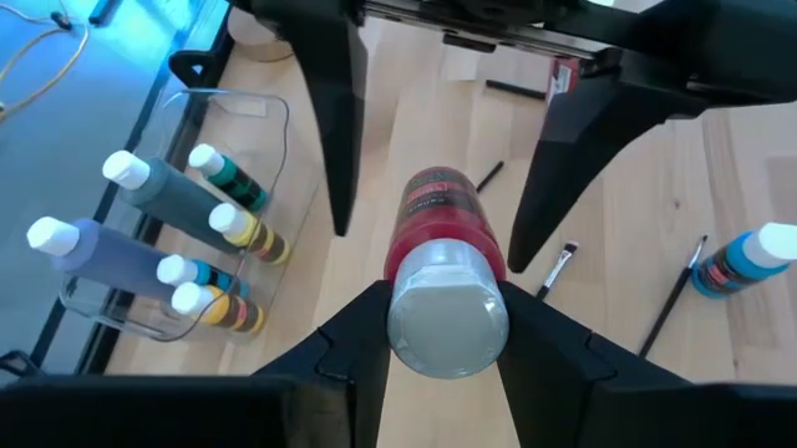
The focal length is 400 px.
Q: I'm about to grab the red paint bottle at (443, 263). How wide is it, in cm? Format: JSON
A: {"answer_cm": 3.2}
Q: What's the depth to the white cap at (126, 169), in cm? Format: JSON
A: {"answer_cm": 33.3}
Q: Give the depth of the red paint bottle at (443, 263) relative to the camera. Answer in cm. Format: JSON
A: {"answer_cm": 9.1}
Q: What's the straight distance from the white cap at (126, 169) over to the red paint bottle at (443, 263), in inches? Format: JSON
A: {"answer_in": 13.6}
